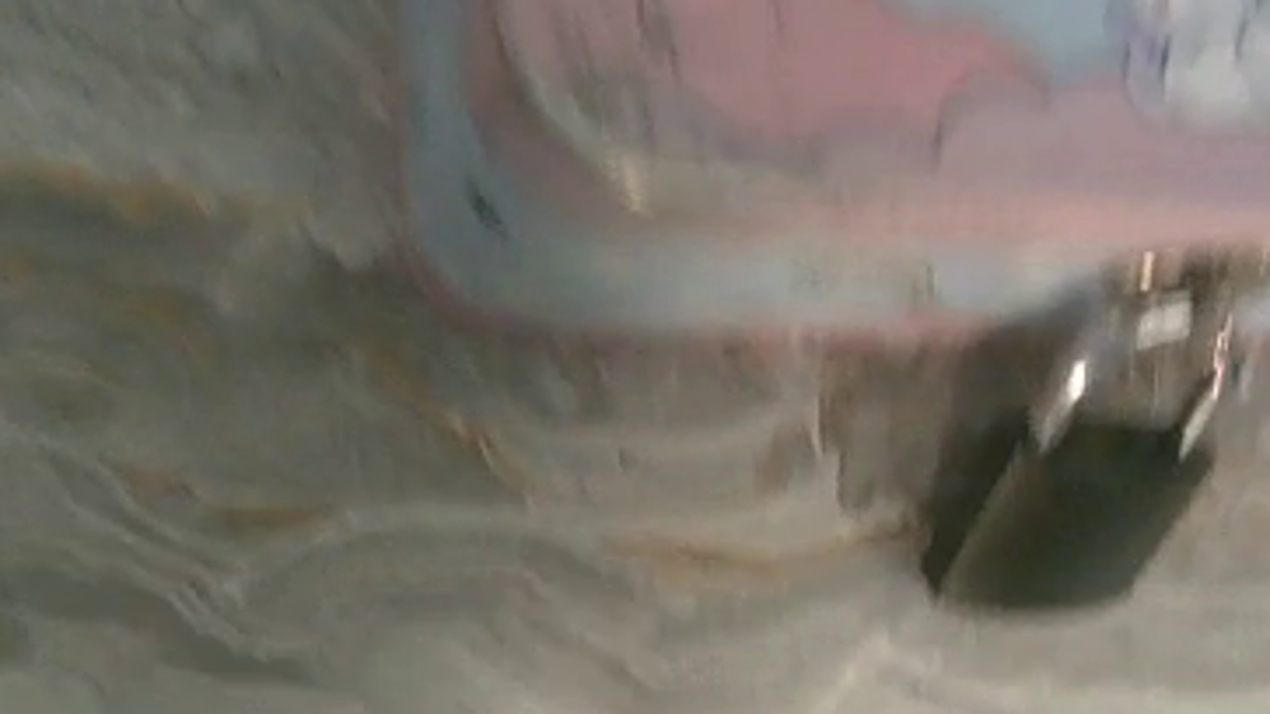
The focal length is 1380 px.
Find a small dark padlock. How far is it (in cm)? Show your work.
Location: (1079, 488)
Endpoints: (989, 609), (1222, 277)
Size in pixels = √((1222 − 989)² + (609 − 277)²) = 406 px
Physical size ≈ 5.3 cm
Distance = focal length × physical size / size in pixels = 1380 × 5.3 / 406 = 18.0 cm
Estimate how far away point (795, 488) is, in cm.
18.5
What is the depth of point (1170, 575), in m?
0.21
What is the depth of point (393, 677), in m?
0.16
